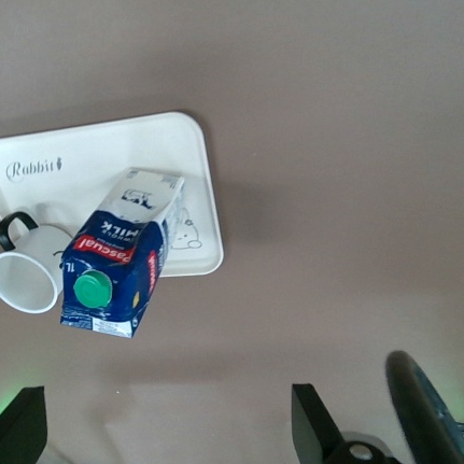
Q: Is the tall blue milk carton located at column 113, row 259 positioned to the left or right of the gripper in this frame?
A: left
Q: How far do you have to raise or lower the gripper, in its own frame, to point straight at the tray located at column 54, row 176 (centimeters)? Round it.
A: up by 10 centimeters
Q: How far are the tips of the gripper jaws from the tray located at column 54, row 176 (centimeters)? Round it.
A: 45 centimeters
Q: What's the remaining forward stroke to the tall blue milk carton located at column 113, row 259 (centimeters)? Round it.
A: 21 centimeters
